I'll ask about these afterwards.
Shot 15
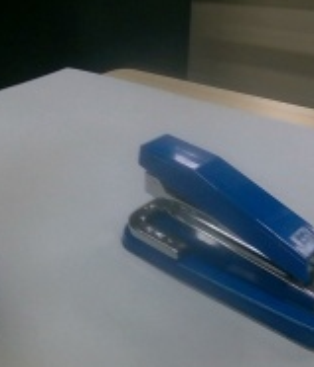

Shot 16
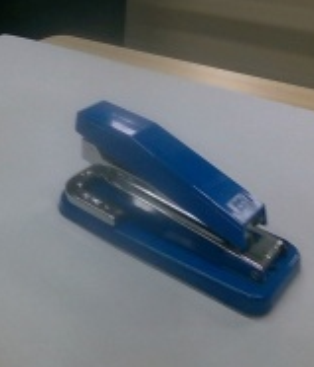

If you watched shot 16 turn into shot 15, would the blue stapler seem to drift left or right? right
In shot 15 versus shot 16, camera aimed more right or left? left
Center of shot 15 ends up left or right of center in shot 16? left
